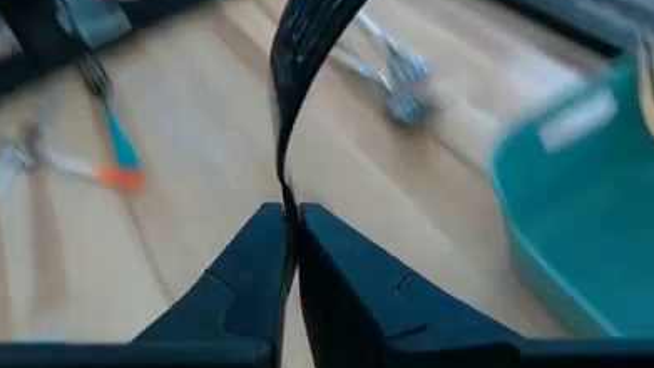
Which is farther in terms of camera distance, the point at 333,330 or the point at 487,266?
the point at 487,266

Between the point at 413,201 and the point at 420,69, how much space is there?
13.0 cm

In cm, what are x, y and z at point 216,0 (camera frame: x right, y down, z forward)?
(-12.1, -20.2, 57.9)

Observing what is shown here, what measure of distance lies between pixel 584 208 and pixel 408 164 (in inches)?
4.18

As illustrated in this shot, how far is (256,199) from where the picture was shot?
38.4 centimetres

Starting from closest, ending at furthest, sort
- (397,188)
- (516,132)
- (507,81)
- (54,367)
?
(54,367), (516,132), (397,188), (507,81)

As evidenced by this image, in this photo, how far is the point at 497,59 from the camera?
441mm

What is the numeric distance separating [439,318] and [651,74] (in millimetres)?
290

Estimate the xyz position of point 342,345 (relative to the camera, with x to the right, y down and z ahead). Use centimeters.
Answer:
(0.2, 2.3, 8.1)

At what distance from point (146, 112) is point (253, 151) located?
0.406 ft

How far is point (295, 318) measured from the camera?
12.68 inches

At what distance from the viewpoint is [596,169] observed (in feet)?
1.110

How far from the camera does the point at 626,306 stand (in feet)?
0.983

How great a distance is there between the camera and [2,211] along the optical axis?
0.415 meters

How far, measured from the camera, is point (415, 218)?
0.355 meters

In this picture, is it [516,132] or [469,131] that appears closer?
[516,132]

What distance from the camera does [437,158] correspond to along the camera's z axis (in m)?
0.384

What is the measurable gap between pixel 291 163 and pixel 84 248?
0.162 meters

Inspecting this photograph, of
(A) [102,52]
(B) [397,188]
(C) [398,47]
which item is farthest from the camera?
(A) [102,52]

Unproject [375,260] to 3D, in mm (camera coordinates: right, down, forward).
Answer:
(7, 11, 83)

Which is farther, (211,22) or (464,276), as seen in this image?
(211,22)

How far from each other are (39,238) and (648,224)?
1.299 ft

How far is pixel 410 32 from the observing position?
48.2 cm
